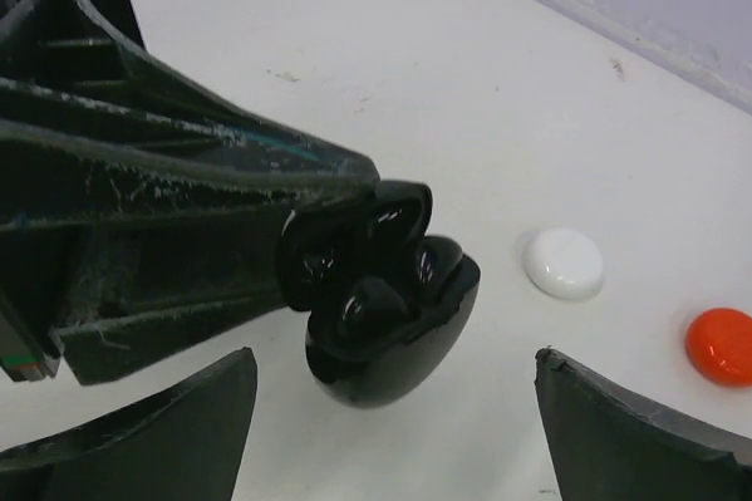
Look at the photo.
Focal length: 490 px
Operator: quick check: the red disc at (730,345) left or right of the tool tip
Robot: Right.
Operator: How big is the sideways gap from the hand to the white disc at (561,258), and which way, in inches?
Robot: 4.0in right.
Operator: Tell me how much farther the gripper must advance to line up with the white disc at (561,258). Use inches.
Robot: Approximately 5.1in.
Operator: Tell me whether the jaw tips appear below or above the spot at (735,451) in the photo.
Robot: Above.
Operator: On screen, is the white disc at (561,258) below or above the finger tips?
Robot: Above.
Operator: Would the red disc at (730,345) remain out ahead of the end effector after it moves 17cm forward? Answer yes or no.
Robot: No.
